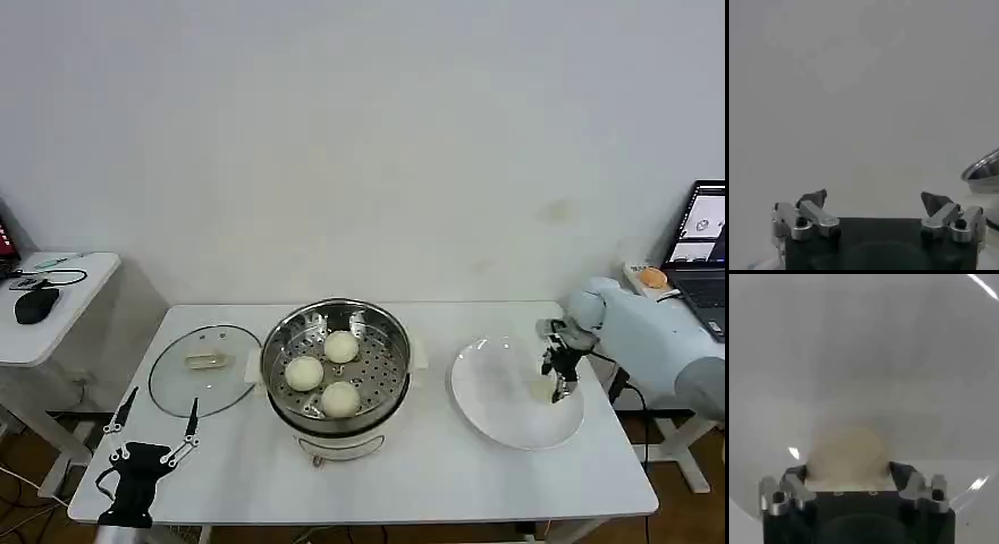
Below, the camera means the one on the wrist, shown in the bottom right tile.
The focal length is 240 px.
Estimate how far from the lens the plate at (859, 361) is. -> 22.5 cm.
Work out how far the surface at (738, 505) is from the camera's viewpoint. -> 21.6 cm.
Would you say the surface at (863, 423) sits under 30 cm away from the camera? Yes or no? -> Yes.
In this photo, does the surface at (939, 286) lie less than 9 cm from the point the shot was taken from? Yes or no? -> No.
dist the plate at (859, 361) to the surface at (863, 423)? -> 5.8 cm.
